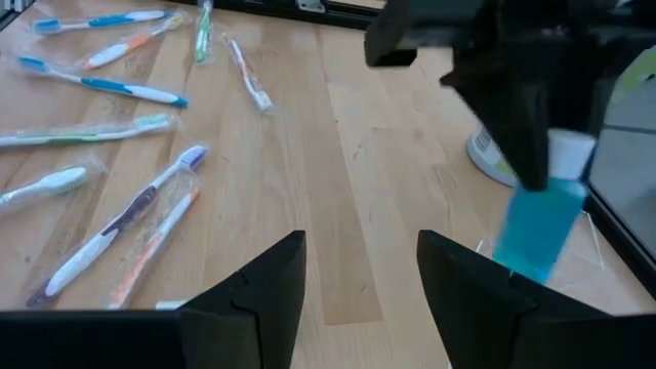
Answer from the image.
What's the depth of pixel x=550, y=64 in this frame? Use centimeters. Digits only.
15.4
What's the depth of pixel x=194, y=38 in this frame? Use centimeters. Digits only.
50.1
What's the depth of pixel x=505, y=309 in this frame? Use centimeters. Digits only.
6.1
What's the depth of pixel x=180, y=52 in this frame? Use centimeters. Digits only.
46.7
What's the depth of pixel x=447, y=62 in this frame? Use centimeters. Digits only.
62.9
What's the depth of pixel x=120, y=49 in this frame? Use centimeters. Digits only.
43.3
